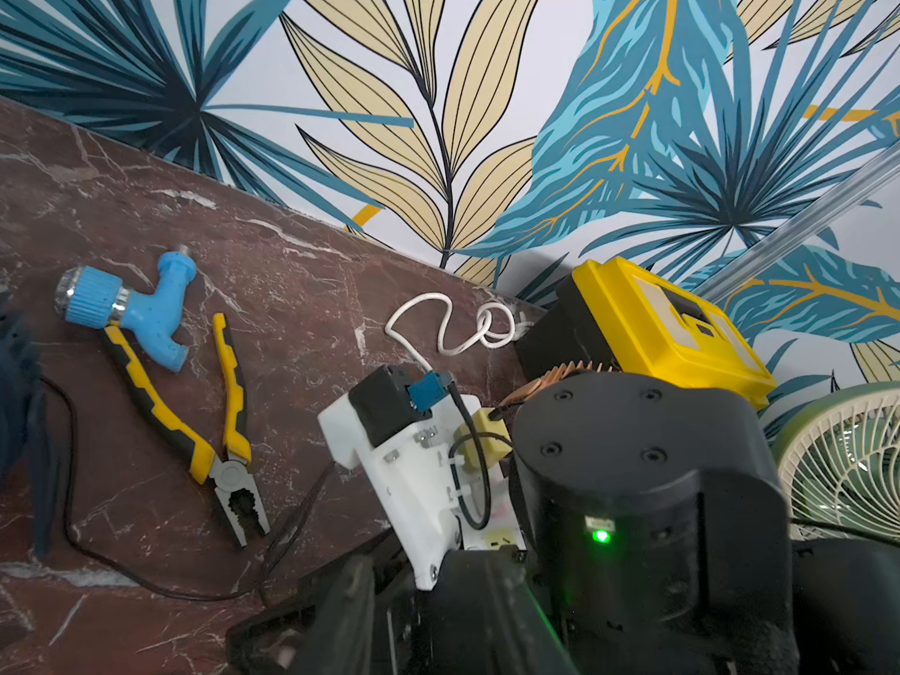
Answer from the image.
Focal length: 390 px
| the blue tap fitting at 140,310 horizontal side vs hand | left |
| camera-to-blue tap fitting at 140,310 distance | 28.2 centimeters |
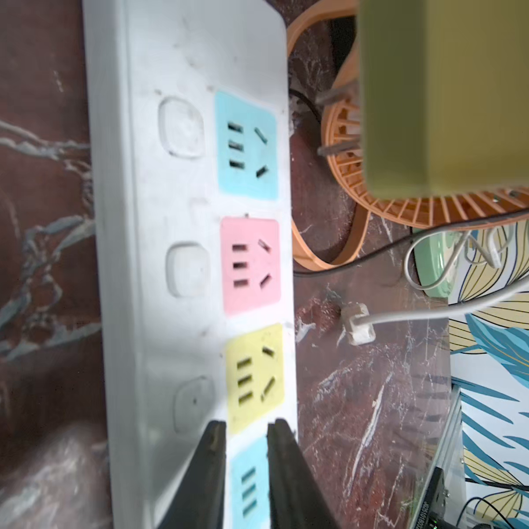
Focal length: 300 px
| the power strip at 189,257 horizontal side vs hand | left |
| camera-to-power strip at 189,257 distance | 9.6 centimeters |
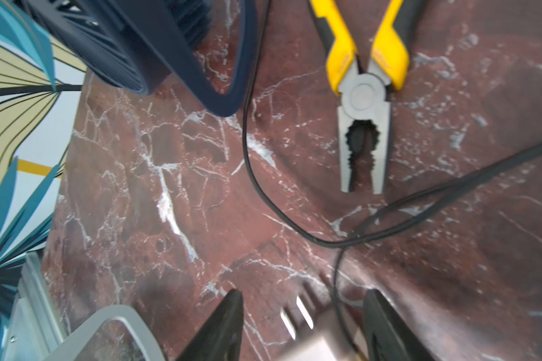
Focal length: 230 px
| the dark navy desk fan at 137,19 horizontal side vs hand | left |
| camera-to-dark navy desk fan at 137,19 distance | 10.3 centimeters |
